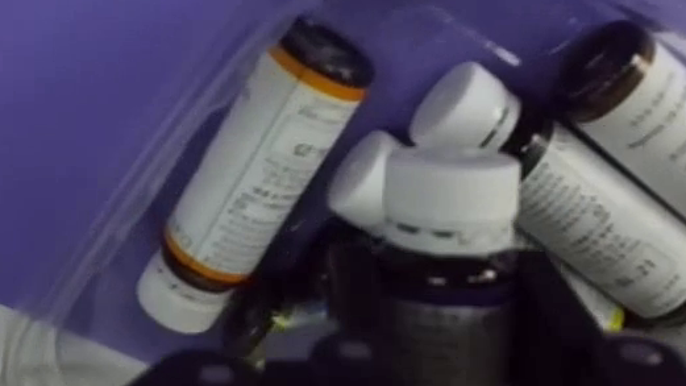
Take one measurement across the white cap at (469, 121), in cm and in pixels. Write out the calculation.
True size: about 2.0 cm
Opposite edges: (431, 91), (499, 145)
Apparent size = sqrt((499 - 431)^2 + (145 - 91)^2) = 87 px
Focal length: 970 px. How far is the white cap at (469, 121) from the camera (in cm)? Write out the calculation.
Depth = focal length * true size / apparent size = 970 * 2.0 / 87 = 22.3 cm
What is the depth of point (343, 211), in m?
0.22
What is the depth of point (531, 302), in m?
0.15
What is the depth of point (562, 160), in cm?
21.0
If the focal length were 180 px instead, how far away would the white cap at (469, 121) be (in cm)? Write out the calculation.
Depth = focal length * true size / apparent size = 180 * 2.0 / 87 = 4.1 cm
